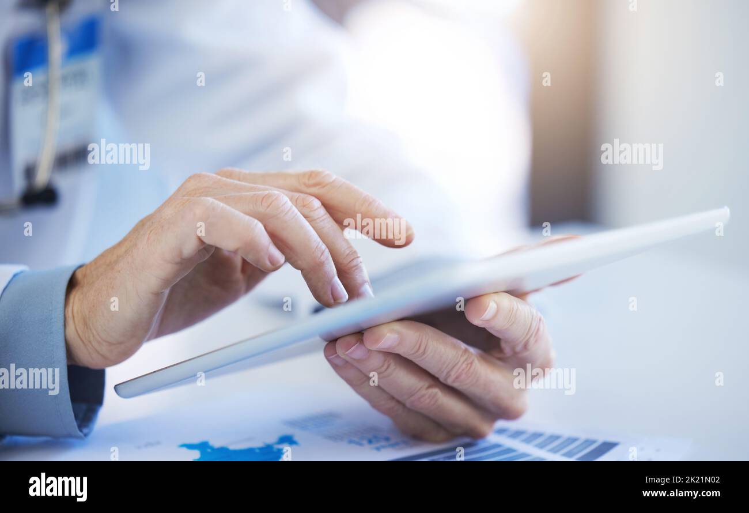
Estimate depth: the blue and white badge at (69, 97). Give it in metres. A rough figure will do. 0.52 metres, roughly.
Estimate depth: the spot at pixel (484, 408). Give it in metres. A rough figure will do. 0.33 metres, roughly.
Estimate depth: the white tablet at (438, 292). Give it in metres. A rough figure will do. 0.24 metres, roughly.
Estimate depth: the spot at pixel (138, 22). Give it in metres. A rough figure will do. 0.58 metres, roughly.
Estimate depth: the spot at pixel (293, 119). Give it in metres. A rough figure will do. 0.58 metres, roughly.
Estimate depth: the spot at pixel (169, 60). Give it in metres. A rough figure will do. 0.58 metres, roughly.
